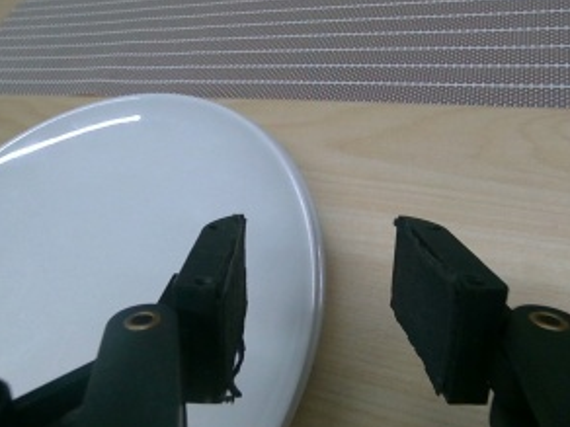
Question: How much distance separates the camera from the plate at 69,242?
Answer: 19.9 centimetres

Question: What depth does the camera see the spot at 116,34 at?
Answer: 30.1 centimetres

Question: Need depth of the spot at 518,385 from the camera.
Answer: 6.1 centimetres

Question: distance from camera to the spot at 434,41?
Answer: 21.3 centimetres

Question: Which of the spot at 190,174 and the spot at 289,392 is at the front, depth-wise?
Answer: the spot at 289,392

Question: Check whether the distance from the camera to the spot at 328,156 is below 10 centimetres.
Answer: no

Question: Is it more than 59 centimetres from the camera to the spot at 311,32?
Answer: no

Question: Between the plate at 69,242 and the spot at 116,34, what's the distance?
Answer: 17.5 centimetres

